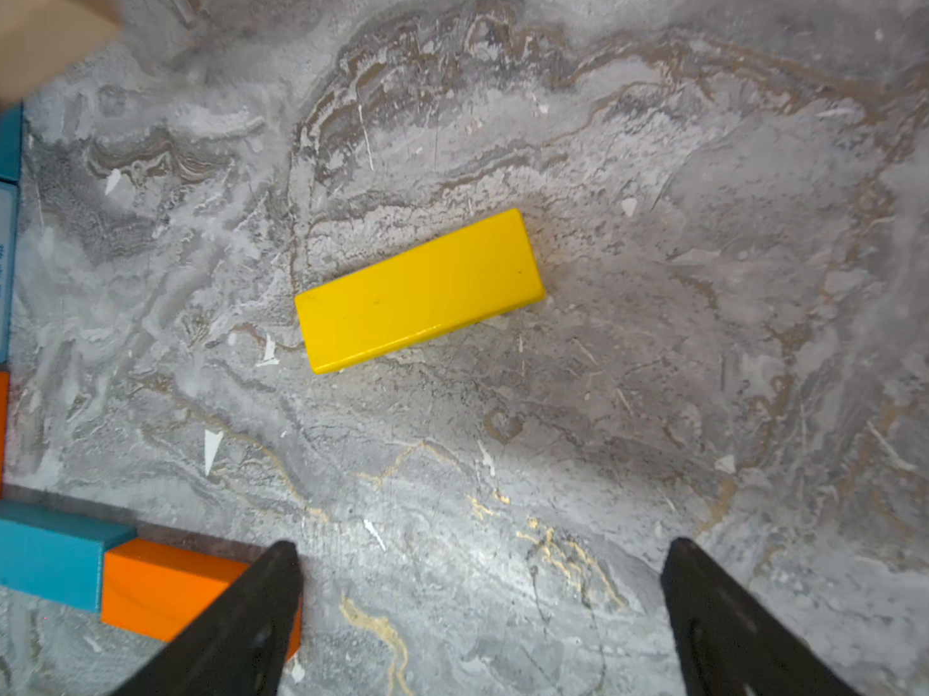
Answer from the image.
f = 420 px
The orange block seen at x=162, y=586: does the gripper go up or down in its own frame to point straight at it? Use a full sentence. To aim directly at the orange block seen at x=162, y=586, the end effector must shift, in its own frame, down.
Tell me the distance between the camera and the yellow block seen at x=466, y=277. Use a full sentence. As far as I can tell, the yellow block seen at x=466, y=277 is 14.8 cm from the camera.
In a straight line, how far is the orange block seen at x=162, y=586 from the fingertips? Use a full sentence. The orange block seen at x=162, y=586 sits 16.5 cm from the gripper's fingertips.
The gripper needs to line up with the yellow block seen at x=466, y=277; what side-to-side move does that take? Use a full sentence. Taken left-right from the claw, the yellow block seen at x=466, y=277 is located 0.8 cm left.
